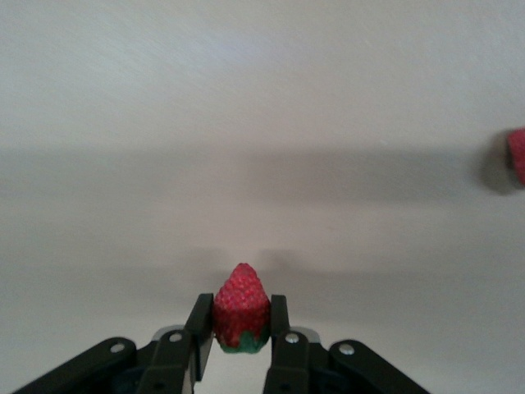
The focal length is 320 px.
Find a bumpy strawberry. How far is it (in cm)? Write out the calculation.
Pixel: (241, 304)
Edges: (241, 263), (241, 351)
Size in pixels = 351 - 263 = 88 px
Real size: about 4.1 cm
Distance = focal length * real size / size in pixels = 320 * 4.1 / 88 = 14.9 cm
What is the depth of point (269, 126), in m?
0.17
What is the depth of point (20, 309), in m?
0.21
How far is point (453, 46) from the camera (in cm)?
15.5
